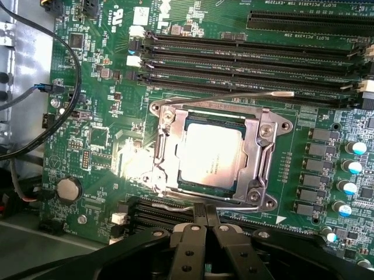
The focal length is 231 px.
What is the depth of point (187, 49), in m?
0.17
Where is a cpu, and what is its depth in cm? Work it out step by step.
Position in the image: (209, 152)
Edge pixels: (206, 184), (215, 126)
Apparent span = √((215 - 206)² + (184 - 126)²) = 59 px
Real span ≈ 4.2 cm
Distance = focal length × real span / apparent span = 231 × 4.2 / 59 = 16.4 cm
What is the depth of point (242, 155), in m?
0.16
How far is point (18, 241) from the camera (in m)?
0.18
